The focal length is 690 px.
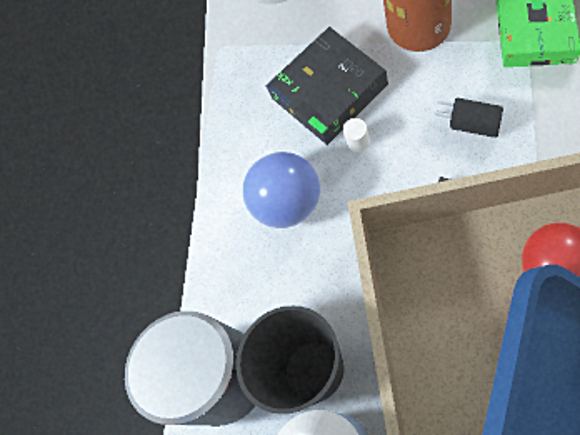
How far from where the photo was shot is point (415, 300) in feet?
1.973

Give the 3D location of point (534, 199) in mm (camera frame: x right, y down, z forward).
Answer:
(219, -14, 603)

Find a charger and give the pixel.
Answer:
(474,117)

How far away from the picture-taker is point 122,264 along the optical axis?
1.546 meters

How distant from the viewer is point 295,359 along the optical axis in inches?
23.98

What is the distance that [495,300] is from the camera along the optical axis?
23.08 inches

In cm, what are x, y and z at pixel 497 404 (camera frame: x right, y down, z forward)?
(13.4, 12.1, 45.3)

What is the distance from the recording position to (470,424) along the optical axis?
1.854 ft

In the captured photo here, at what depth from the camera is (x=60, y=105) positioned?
1689mm

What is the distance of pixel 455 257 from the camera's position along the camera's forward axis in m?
0.604

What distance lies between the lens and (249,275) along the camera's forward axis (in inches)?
25.29
